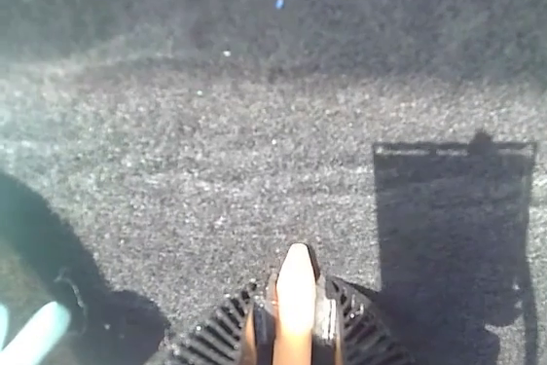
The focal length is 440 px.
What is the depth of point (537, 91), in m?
0.09
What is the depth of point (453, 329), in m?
0.12
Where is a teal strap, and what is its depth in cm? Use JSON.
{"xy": [29, 348], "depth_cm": 11.0}
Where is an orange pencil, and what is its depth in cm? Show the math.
Location: (294, 325)
Opposite edges: (274, 351), (312, 352)
Apparent size = √((312 − 274)² + (352 − 351)²) = 38 px
True size ≈ 1.0 cm
Distance = focal length × true size / apparent size = 440 × 1.0 / 38 = 11.6 cm
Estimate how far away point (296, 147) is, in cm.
10.1
